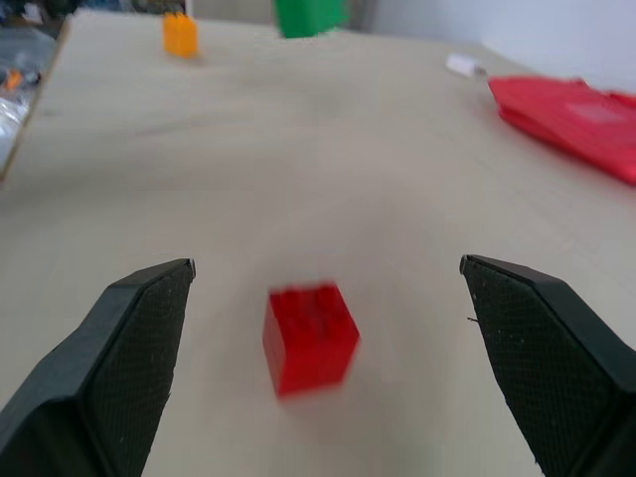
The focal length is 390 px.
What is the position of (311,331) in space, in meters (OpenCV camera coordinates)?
(0.000, 0.037, 0.154)

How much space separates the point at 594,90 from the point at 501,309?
1.999 ft

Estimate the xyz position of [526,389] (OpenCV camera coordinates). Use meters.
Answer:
(0.041, 0.029, 0.074)

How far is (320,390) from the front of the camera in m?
0.174

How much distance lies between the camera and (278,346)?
15.7 cm

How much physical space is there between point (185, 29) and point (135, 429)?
0.522m

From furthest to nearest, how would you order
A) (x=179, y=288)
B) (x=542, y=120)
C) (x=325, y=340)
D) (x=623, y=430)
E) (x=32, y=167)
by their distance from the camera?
1. (x=542, y=120)
2. (x=32, y=167)
3. (x=325, y=340)
4. (x=179, y=288)
5. (x=623, y=430)

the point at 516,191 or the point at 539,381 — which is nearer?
the point at 539,381

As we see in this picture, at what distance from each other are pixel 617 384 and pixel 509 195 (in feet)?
1.049

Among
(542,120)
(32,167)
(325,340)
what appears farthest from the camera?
(542,120)

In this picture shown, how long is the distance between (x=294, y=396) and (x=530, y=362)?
0.119m

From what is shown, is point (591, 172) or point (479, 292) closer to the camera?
point (479, 292)

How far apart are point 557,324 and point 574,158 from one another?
454 millimetres

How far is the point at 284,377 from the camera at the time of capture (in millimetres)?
158

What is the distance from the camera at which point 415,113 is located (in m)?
0.465

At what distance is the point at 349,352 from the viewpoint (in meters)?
0.159

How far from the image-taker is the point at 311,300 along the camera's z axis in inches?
6.51

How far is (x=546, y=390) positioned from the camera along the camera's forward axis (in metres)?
0.068

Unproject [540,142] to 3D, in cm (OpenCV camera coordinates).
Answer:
(26.8, -11.1, 45.3)

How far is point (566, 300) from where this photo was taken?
0.230 ft

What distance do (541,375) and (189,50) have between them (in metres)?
0.541

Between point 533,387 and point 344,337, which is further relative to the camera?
point 344,337

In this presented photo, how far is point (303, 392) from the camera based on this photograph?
6.74 inches
